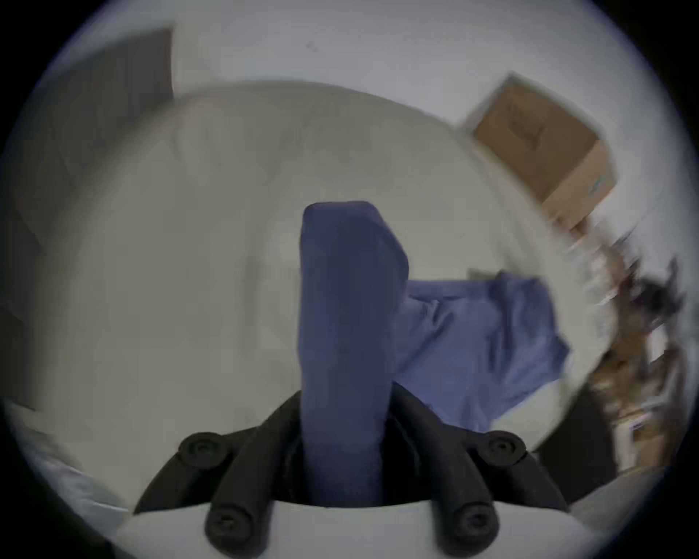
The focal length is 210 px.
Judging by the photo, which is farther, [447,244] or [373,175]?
[373,175]

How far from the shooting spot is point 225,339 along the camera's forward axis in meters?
0.16

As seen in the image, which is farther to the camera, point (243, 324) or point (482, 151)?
point (482, 151)

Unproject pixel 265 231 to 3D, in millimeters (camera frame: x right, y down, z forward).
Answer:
(-96, -56, 219)

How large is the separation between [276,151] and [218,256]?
0.756ft

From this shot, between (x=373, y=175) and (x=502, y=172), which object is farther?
(x=502, y=172)

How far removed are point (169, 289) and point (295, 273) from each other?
5.59 inches

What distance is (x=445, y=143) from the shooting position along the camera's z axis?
0.52m

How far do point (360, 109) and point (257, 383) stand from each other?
30.09 inches

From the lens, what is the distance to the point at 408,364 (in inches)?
6.65

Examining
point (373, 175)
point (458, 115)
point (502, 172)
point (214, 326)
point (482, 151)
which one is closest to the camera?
point (214, 326)

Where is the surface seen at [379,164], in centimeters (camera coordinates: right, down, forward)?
(5.4, -21.1, 33.6)

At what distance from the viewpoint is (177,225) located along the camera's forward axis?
20.2 centimetres

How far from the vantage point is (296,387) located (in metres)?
0.15

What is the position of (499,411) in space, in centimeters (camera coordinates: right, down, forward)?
(17.1, 15.1, 16.5)

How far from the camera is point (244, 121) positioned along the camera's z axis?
0.37 m

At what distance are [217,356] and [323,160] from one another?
32.1 cm

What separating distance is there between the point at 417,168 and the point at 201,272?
401mm

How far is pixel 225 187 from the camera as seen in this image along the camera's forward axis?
0.24 meters

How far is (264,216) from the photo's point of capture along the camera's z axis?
0.23m

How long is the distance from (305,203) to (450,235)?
0.670 feet

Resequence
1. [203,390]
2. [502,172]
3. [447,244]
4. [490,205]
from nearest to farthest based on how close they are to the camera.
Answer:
[203,390] → [447,244] → [490,205] → [502,172]

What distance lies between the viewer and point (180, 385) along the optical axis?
0.13m
